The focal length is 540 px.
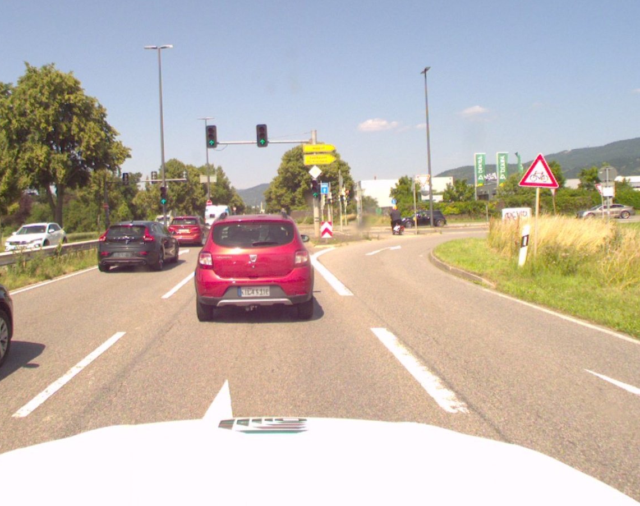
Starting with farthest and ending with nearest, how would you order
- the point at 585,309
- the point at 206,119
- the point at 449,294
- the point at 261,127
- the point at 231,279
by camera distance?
the point at 206,119 > the point at 261,127 > the point at 449,294 > the point at 585,309 > the point at 231,279

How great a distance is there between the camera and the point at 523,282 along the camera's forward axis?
11.4m

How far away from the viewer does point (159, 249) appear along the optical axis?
1501cm

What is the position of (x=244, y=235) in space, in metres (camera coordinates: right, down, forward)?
(-1.08, -0.25, 7.43)

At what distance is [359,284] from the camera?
1182cm

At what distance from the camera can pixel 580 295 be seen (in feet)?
31.8

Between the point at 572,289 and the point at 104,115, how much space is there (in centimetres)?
5102

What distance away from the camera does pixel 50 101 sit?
46.3 m

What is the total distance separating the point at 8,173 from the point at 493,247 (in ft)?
121

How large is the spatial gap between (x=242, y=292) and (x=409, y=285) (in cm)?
491

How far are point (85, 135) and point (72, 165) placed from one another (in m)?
9.30

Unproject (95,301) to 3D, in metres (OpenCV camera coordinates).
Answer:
(-4.17, 0.88, 9.65)

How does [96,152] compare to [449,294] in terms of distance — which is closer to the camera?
[449,294]

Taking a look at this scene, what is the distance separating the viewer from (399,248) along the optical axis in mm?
23202

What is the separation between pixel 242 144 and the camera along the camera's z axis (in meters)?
33.4

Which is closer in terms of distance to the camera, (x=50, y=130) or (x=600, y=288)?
(x=600, y=288)

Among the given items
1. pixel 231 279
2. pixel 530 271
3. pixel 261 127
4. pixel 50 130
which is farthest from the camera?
pixel 50 130

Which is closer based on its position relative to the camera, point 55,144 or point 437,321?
point 437,321

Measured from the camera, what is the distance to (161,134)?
32907 mm

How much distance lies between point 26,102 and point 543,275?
48027 millimetres

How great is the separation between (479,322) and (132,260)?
377 inches

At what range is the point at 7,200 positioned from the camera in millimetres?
40610

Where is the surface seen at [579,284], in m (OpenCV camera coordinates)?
(4.73, 0.53, 10.93)
